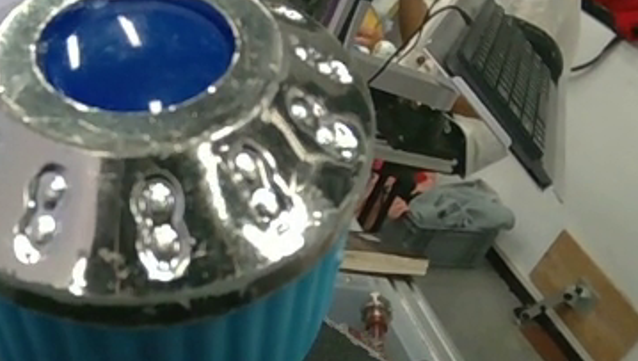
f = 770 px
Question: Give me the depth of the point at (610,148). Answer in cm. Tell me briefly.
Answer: It's about 276.1 centimeters away.

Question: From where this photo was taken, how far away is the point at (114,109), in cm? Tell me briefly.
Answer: Around 6.7 centimeters.

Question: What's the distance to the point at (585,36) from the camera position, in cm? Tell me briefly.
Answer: Roughly 290.5 centimeters.

